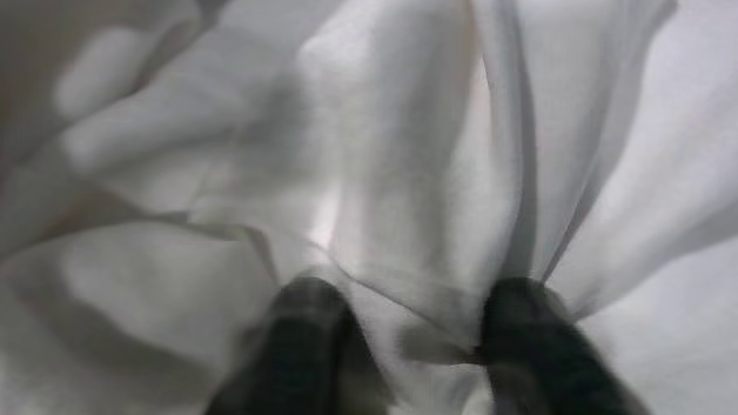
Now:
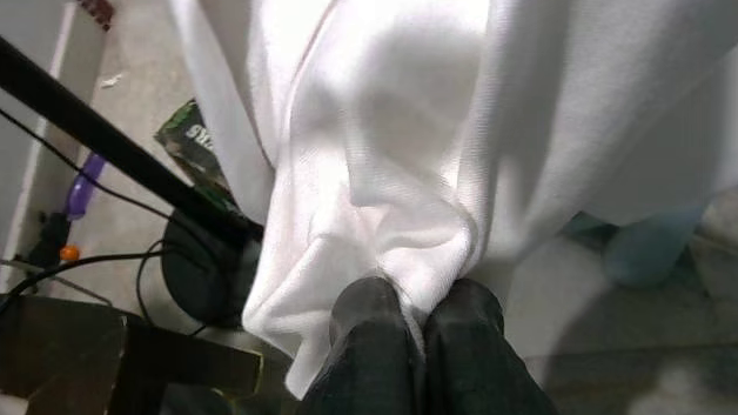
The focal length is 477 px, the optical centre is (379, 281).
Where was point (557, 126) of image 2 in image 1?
moved
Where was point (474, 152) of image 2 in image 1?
moved
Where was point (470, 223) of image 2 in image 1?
moved
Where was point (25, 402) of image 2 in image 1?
out of view
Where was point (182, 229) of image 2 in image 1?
out of view
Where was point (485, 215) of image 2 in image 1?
moved
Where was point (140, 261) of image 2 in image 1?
out of view
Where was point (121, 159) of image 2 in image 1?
out of view
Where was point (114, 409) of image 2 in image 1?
out of view
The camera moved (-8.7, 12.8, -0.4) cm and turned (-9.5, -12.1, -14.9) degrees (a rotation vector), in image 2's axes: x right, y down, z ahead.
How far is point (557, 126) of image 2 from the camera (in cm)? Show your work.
Same point in image 1: it moved, so can't triangulate
Depth by eye ≈ 8.5 cm
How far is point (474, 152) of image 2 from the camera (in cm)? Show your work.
Same point in image 1: it moved, so can't triangulate
Depth by eye ≈ 7.9 cm
